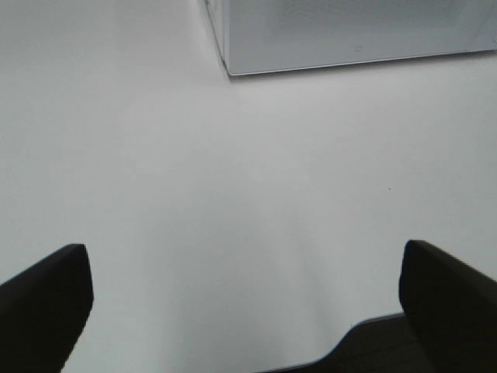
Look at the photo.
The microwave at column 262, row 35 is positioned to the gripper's right.
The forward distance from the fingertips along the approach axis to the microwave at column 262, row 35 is 39.5 centimetres.
